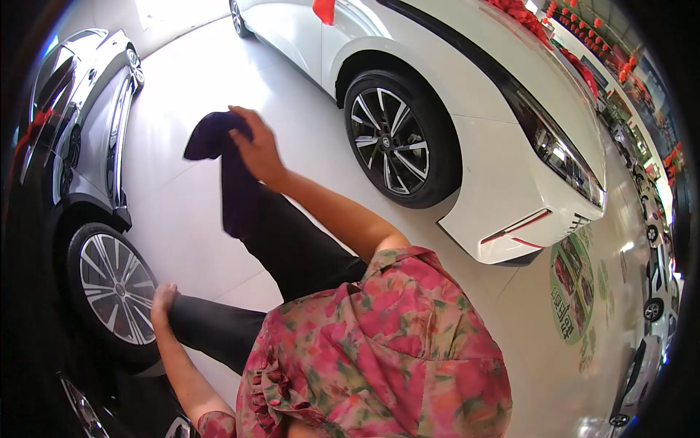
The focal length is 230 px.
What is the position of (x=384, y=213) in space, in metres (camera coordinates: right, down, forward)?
(0.212, -0.051, 1.244)

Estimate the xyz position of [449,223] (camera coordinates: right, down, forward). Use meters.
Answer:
(0.383, 0.003, 0.780)

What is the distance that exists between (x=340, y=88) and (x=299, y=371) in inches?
40.95

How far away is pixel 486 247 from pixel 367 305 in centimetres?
67.1

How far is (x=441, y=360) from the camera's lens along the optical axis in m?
0.156

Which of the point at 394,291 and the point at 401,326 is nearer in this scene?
the point at 401,326

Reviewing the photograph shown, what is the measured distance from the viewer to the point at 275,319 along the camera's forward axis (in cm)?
37.4

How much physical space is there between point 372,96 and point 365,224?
62.9cm

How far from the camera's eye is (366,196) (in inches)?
51.12

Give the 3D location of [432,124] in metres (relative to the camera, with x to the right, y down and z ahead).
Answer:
(0.259, -0.297, 0.596)

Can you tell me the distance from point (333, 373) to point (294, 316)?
12.3 cm

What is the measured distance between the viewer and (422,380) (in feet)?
0.487

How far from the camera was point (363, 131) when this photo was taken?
98.6cm

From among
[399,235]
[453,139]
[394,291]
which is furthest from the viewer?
[453,139]

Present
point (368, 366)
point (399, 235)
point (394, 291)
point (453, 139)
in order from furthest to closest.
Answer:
1. point (453, 139)
2. point (399, 235)
3. point (394, 291)
4. point (368, 366)

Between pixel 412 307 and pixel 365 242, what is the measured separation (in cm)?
19.2

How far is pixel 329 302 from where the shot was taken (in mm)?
310

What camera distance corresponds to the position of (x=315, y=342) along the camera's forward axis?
24.2 cm

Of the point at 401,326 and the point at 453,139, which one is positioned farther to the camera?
the point at 453,139

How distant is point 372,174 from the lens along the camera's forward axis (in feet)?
3.598

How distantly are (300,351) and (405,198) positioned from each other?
2.696 feet

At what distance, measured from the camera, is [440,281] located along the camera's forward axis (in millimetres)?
258
